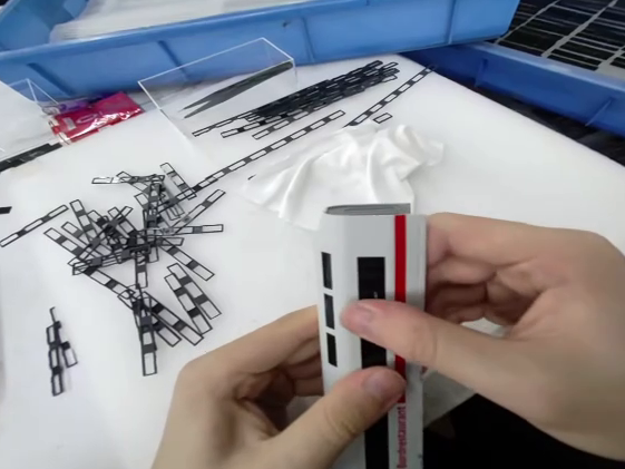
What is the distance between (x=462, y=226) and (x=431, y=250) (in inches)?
0.58

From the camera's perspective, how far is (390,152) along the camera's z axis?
25.3 centimetres

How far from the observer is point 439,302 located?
14.5 centimetres

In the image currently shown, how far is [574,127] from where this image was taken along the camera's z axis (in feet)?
1.294

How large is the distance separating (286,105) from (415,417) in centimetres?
31.4

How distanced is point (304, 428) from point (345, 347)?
0.122 ft

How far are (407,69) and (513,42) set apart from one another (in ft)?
0.793

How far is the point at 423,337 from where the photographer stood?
0.113 metres

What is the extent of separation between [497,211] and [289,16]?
0.921 feet

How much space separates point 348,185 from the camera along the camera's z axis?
273mm

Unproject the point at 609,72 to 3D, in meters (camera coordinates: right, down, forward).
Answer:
(0.356, -0.258, 0.389)

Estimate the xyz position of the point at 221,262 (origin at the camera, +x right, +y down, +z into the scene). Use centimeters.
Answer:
(-6.4, 2.5, 25.7)

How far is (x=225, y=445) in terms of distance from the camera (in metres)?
0.139

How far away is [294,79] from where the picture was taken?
0.334 meters

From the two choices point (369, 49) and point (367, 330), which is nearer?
point (367, 330)

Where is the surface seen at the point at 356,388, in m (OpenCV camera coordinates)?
(0.016, 0.074, 0.136)

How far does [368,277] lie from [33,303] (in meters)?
0.286

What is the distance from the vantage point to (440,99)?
30.7 cm

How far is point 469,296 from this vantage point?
0.470ft
